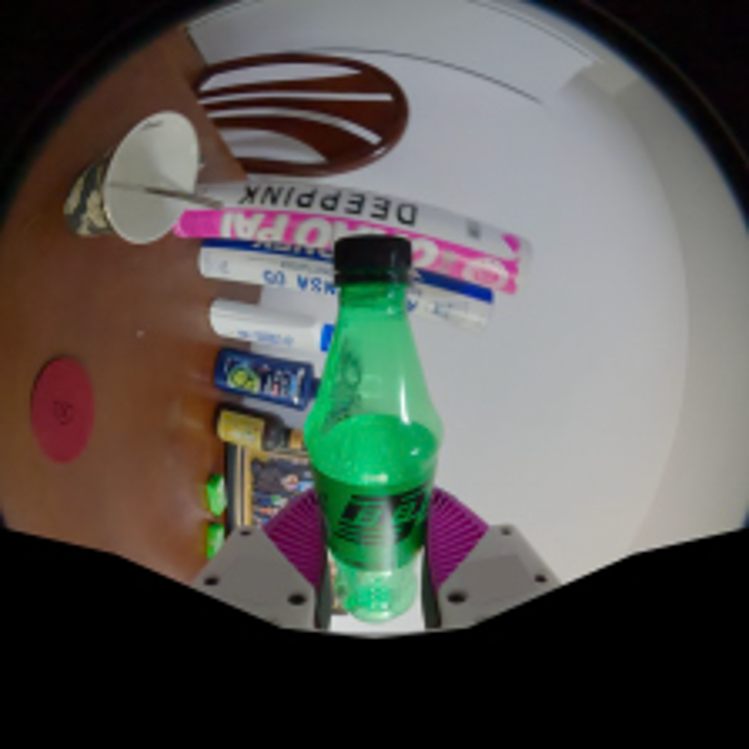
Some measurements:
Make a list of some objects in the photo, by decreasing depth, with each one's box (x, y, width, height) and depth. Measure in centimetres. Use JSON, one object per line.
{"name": "small brown bottle", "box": [217, 408, 87, 43], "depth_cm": 48.0}
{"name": "small green object", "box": [207, 475, 20, 40], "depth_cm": 47.3}
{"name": "small green object", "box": [207, 522, 17, 36], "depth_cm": 46.7}
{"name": "dark blue bottle", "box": [214, 348, 104, 63], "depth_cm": 45.4}
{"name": "white bottle", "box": [211, 301, 123, 50], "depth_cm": 40.2}
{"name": "white blue tube", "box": [197, 241, 298, 87], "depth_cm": 34.2}

